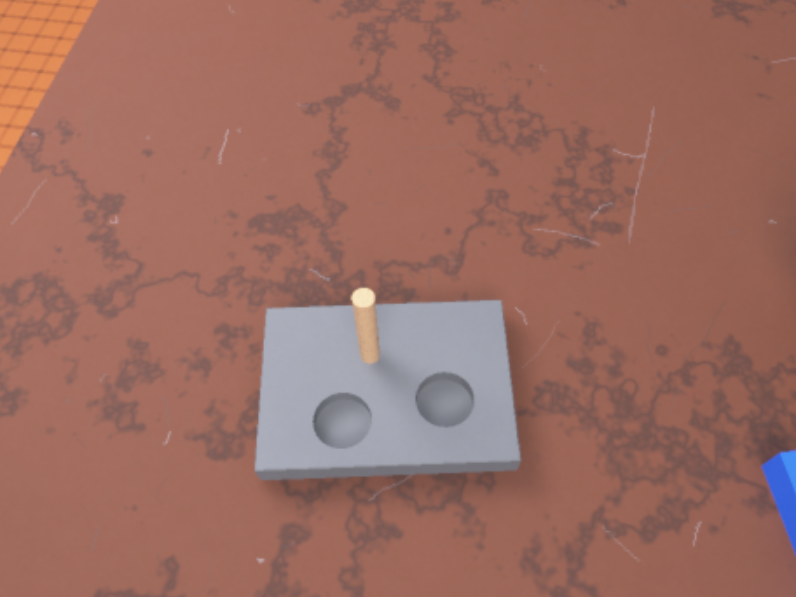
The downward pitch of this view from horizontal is 60°.
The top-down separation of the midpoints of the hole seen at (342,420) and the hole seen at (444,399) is 4.1 centimetres.
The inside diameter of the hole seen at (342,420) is 2.3 centimetres.
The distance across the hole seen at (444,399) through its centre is 2.3 centimetres.
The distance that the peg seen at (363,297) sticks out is 4.6 centimetres.
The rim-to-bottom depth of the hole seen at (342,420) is 0.7 centimetres.
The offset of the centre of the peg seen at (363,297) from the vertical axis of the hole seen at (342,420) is 3.0 centimetres.
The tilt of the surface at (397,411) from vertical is 90°.
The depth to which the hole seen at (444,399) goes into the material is 0.8 centimetres.
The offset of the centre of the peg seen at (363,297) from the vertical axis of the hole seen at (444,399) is 3.5 centimetres.
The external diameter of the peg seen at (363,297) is 0.8 centimetres.
